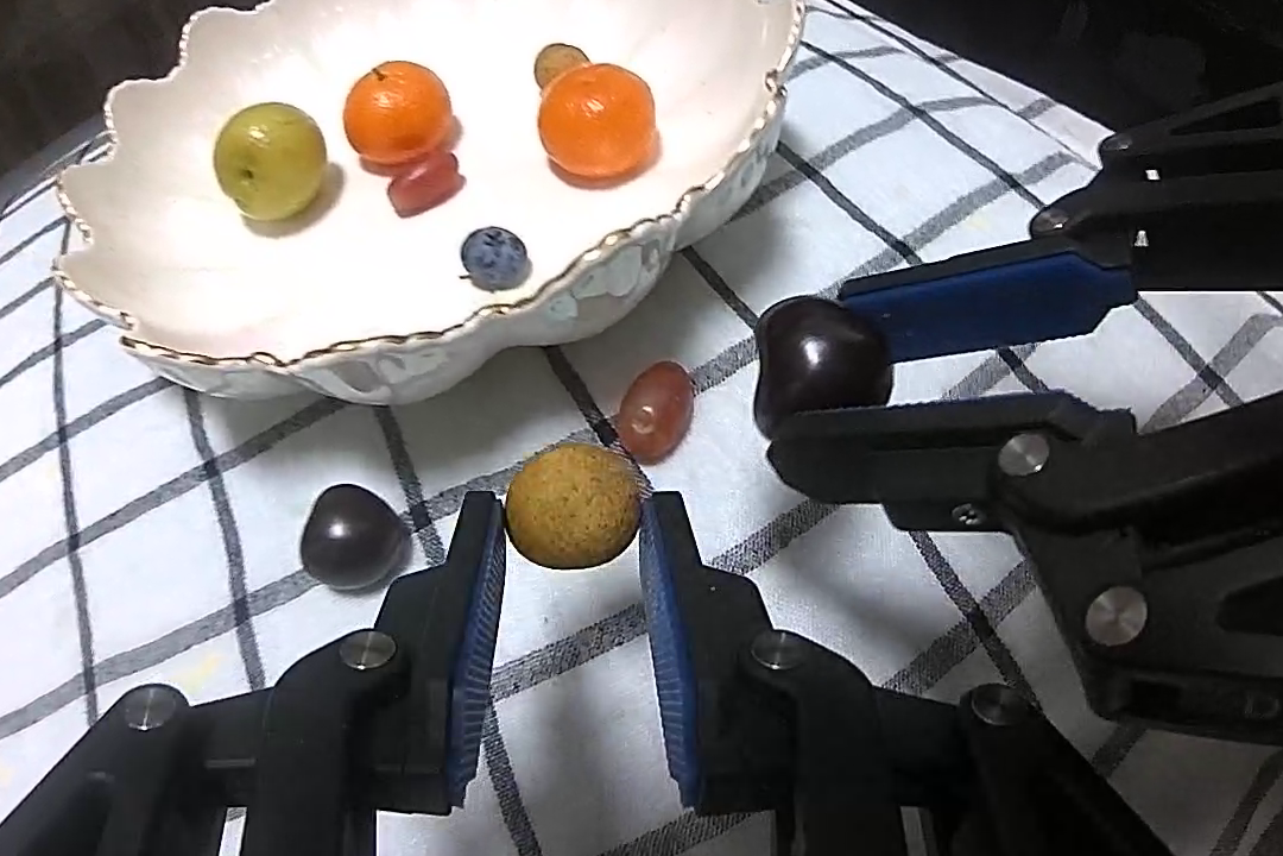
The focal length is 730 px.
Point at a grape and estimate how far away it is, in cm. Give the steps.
Location: (653, 409)
Edge pixels: (623, 396), (690, 429)
Span in the image = sqrt((690 - 623)**2 + (429 - 396)**2) = 75 px
Actual span ~ 2.1 cm
Distance = focal length * actual span / span in the image = 730 * 2.1 / 75 = 20.4 cm
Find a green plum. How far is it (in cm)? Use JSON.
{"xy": [267, 158], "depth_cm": 25.9}
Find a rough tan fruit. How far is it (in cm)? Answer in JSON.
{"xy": [573, 503], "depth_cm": 11.5}
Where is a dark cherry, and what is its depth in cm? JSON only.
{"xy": [345, 539], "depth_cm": 17.9}
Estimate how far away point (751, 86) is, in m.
0.239
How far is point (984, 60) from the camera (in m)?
0.561
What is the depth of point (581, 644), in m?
0.171
